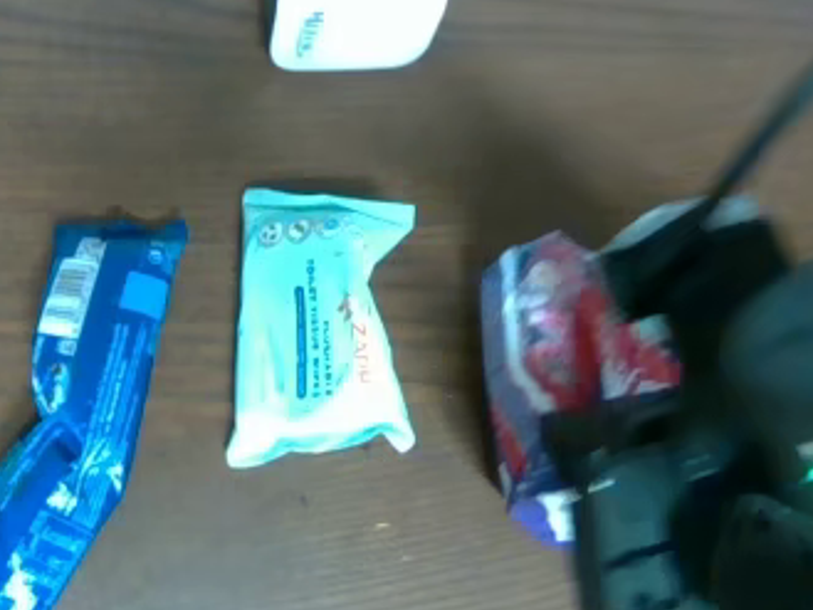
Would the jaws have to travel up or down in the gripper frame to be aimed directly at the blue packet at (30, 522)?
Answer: Shift down.
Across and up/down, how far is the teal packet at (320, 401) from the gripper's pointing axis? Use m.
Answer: The gripper should go 0.004 m to the left and 0.134 m down.
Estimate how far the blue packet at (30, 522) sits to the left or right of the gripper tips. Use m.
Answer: It's 0.114 m to the left.
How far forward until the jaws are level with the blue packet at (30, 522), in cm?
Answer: About 15.8 cm.
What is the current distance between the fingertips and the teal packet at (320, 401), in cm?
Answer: Roughly 24.8 cm.
